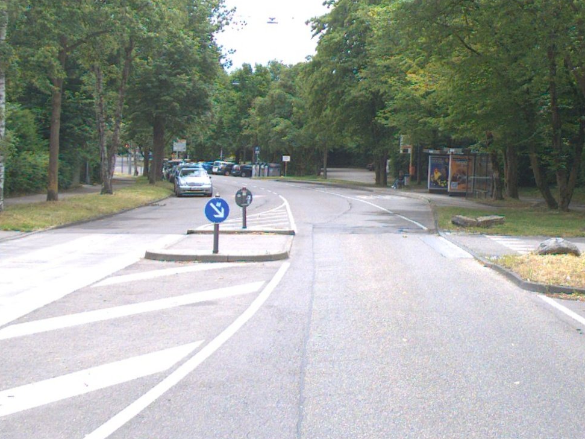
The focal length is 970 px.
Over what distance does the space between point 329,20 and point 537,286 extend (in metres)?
61.0

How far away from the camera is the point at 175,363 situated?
7.88 meters

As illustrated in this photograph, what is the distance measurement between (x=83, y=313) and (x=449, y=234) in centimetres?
1287

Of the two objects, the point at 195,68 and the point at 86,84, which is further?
the point at 195,68

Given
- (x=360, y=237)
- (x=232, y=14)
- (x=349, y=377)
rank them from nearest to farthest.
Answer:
1. (x=349, y=377)
2. (x=360, y=237)
3. (x=232, y=14)

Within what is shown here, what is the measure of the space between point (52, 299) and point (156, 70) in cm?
4352

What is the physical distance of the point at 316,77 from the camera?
77924 mm

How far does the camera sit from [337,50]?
75.9 m

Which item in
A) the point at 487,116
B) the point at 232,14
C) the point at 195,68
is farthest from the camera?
the point at 232,14

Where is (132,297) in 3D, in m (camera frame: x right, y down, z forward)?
(-1.83, 0.86, 11.62)

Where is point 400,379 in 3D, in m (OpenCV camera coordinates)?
(0.81, 1.13, 7.25)

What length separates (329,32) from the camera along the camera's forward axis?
238 ft

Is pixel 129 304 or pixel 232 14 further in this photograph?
pixel 232 14

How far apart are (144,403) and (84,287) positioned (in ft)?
20.8

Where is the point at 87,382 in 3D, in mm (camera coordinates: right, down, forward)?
(-1459, 1107, 7296)

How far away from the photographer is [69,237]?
2144cm

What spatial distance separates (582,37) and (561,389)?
68.3 feet

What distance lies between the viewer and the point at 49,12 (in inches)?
1030

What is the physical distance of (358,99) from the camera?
2706 inches

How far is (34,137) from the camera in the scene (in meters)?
42.7

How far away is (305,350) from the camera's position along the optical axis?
8.66 meters

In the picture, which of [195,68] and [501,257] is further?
[195,68]

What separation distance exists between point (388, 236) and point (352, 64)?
48.6 m
